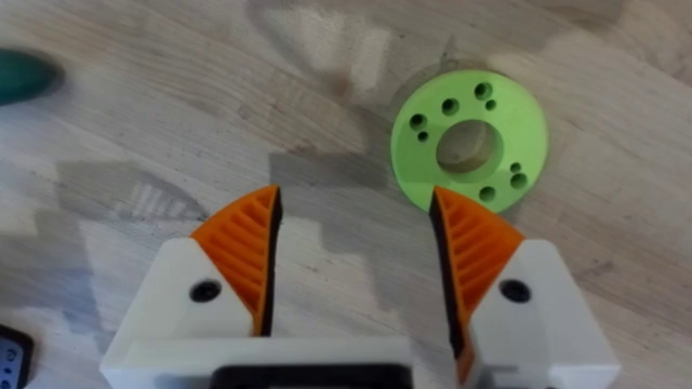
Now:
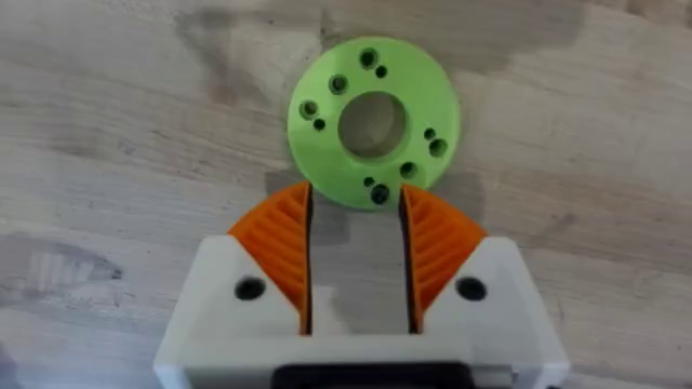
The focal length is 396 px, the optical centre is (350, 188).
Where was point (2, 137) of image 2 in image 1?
[141, 79]
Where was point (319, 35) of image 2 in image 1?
[441, 57]
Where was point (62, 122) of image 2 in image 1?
[195, 78]
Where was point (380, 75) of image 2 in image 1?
[488, 107]
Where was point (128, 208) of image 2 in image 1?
[230, 164]
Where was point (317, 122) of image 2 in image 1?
[421, 134]
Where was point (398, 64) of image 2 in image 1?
[507, 101]
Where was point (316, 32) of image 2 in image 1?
[438, 54]
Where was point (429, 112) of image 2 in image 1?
[520, 149]
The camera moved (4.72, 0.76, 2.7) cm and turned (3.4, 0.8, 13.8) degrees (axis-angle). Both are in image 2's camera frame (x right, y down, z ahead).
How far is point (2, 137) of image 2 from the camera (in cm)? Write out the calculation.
Match in image 1: (141, 79)
Lens distortion: small
Without the rotation = (141, 79) rotated by (-3.4, -0.8, -13.8) degrees = (119, 156)
Parallax in x = 119 - 2 = 117 px
Pixels from centre = 119 - 350 = -231 px
Depth = (focal length * move right - pixels from centre * move ahead) / parallax = (396 * 4.72 - (-231) * 2.7) / 117 = (1869.12 - (-623.7)) / 117 = 2492.82 / 117 = 21.3 cm
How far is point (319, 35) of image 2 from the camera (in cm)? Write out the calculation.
Match in image 1: (441, 57)
Lens distortion: small
Without the rotation = (441, 57) rotated by (-3.4, -0.8, -13.8) degrees = (403, 66)
Parallax in x = 403 - 319 = 84 px
Pixels from centre = 403 - 350 = 53 px
Depth = (focal length * move right - pixels from centre * move ahead) / parallax = (396 * 4.72 - 53 * 2.7) / 84 = (1869.12 - 143.1) / 84 = 1726.02 / 84 = 20.5 cm
